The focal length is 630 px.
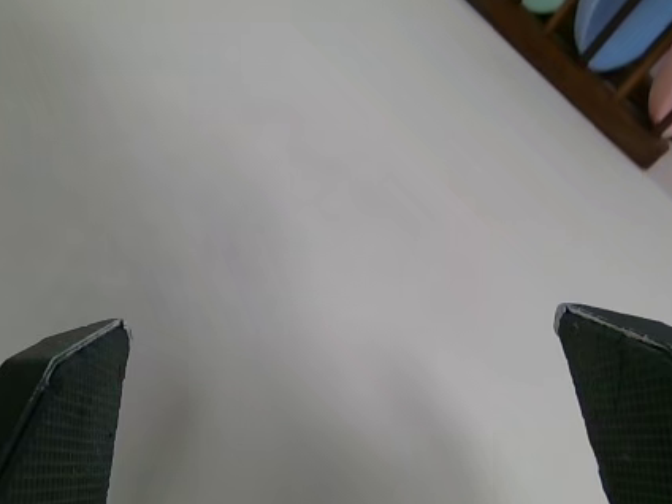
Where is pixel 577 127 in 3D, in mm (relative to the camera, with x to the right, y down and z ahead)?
(159, -82, 436)

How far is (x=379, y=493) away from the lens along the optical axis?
0.162 meters

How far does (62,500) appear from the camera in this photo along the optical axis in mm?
69

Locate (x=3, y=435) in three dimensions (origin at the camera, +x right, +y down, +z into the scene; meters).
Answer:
(-0.034, 0.019, 0.061)

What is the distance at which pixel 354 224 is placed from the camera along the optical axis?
0.766 feet

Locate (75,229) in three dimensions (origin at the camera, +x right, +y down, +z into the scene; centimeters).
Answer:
(-7.7, -0.7, 18.0)

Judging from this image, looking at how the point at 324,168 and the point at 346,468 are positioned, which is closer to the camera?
the point at 346,468

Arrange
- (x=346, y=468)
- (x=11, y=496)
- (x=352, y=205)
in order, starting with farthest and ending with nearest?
(x=352, y=205), (x=346, y=468), (x=11, y=496)

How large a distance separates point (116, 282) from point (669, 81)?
386 millimetres

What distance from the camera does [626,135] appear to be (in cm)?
44.1

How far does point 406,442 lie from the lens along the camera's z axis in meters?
0.176

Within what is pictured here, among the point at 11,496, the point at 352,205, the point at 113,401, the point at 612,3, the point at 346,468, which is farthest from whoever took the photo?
the point at 612,3

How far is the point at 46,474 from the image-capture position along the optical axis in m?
0.065

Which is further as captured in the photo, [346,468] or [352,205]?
[352,205]

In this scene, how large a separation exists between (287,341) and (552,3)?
1.255 feet

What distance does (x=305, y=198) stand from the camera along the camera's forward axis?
23.0 centimetres

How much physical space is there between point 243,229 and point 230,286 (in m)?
0.025

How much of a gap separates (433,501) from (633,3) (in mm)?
371

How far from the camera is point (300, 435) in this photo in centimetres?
16.5

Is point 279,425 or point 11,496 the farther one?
point 279,425

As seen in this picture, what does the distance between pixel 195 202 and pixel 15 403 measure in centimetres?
14.5

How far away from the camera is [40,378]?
0.069 meters

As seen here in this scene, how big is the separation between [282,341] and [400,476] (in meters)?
0.051
